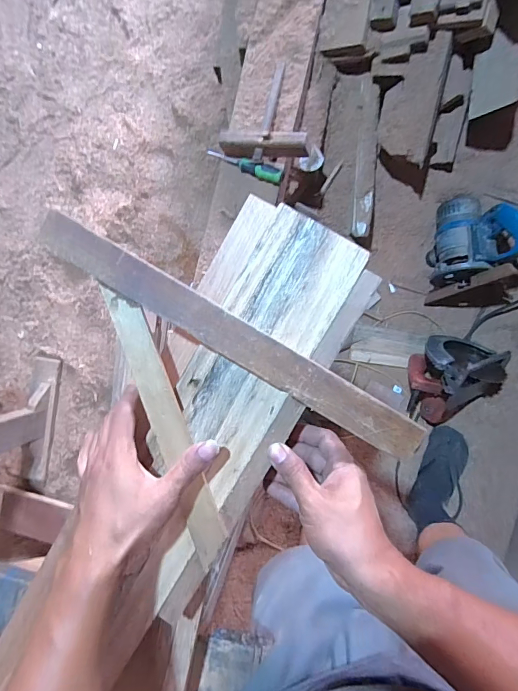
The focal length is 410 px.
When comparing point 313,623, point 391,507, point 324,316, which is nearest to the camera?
point 324,316

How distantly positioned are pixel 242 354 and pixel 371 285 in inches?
5.38

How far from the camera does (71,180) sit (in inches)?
49.80

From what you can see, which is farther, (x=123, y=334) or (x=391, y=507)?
(x=391, y=507)

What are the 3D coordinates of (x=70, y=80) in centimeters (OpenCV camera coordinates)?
(-57.0, -80.4, 124.3)

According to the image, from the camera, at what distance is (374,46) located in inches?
34.42

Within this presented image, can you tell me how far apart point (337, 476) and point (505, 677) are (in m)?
0.172

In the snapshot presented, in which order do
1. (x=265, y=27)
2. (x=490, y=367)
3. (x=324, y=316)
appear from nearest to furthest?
1. (x=324, y=316)
2. (x=265, y=27)
3. (x=490, y=367)

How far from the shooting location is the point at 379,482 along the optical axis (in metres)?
1.182

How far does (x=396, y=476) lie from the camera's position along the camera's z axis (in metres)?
1.182

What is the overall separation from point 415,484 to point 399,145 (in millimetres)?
898

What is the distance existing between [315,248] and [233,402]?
16.8 centimetres

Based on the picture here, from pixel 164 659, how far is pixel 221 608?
2.952ft

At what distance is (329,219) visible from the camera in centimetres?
107.8

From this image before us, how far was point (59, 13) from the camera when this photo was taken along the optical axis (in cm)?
123.2

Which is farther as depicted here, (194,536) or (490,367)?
(490,367)

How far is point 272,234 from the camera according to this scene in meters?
0.403

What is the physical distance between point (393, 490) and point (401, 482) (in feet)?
0.099

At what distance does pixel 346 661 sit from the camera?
0.453 meters

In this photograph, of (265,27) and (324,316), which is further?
(265,27)

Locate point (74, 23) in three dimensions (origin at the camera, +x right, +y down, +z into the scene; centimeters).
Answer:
(-55.4, -96.6, 122.9)

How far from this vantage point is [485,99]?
0.904 m

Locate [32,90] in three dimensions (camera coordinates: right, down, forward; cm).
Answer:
(-68.7, -77.4, 124.6)
